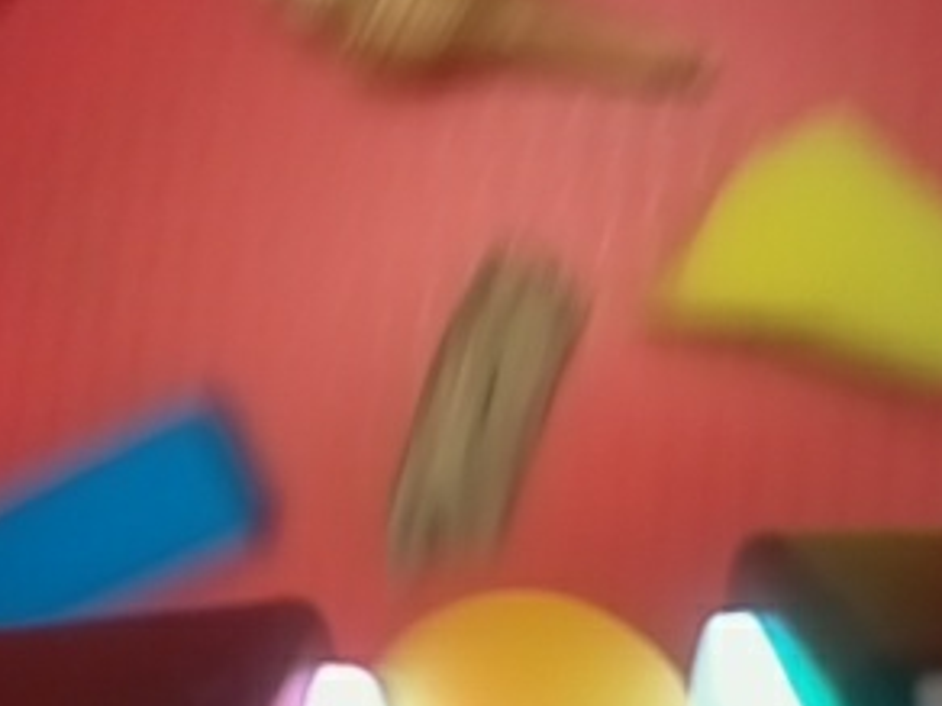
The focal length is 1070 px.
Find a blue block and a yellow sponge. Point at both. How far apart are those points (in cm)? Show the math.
Blue block: at (166, 501), depth ≈ 19.9 cm
Yellow sponge: at (833, 253), depth ≈ 17.3 cm
Gap in the image plane ≈ 12.7 cm
Depth gap = 19.9 - 17.3 = 2.6 cm
Total distance = sqrt(gap in the image plane^2 + depth gap^2) = sqrt(12.7^2 + 2.6^2) = 13.0 cm
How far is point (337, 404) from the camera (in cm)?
20.9
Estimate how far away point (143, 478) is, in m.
0.20
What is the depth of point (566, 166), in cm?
20.7
